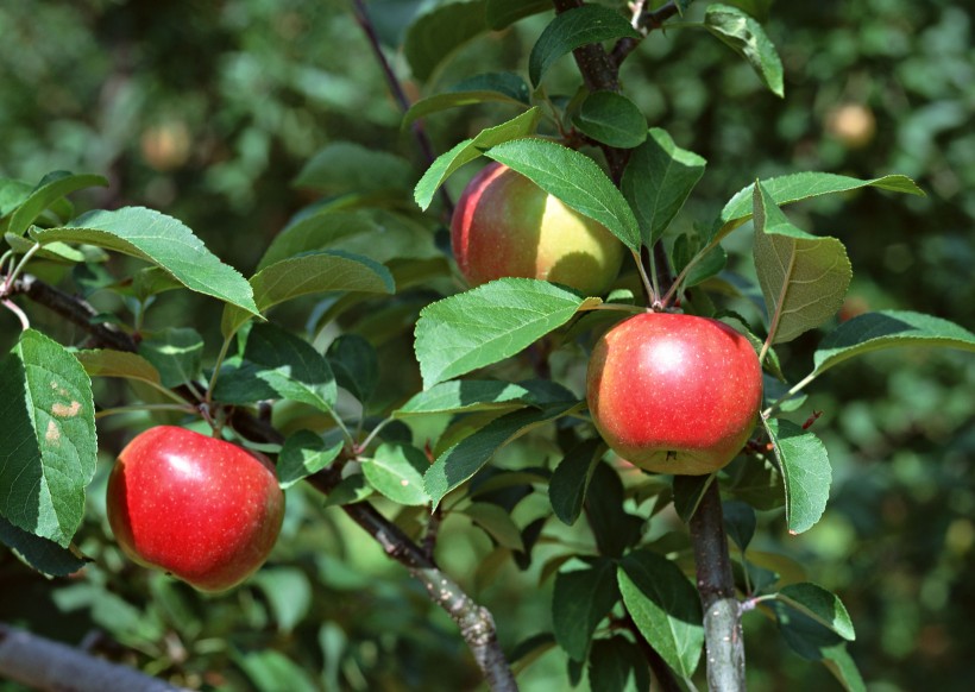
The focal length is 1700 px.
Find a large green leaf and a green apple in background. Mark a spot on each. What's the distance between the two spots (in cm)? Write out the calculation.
Large green leaf: at (157, 250), depth ≈ 67.1 cm
Green apple in background: at (529, 236), depth ≈ 72.1 cm
Offset in the image plane ≈ 14.8 cm
Depth offset = 72.1 - 67.1 = 5.0 cm
Straight-line distance = sqrt(offset in the image plane^2 + depth offset^2) = sqrt(14.8^2 + 5.0^2) = 15.6 cm
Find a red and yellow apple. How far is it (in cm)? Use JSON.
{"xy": [194, 507], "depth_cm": 73.7}
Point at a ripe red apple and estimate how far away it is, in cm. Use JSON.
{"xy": [674, 391], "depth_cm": 67.4}
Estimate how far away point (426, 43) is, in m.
0.928
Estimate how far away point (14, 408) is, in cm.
69.1
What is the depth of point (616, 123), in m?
0.710
